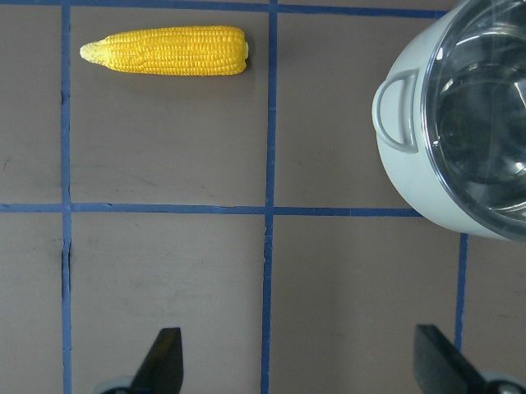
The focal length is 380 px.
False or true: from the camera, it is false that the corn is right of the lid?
true

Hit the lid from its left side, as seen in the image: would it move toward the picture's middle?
no

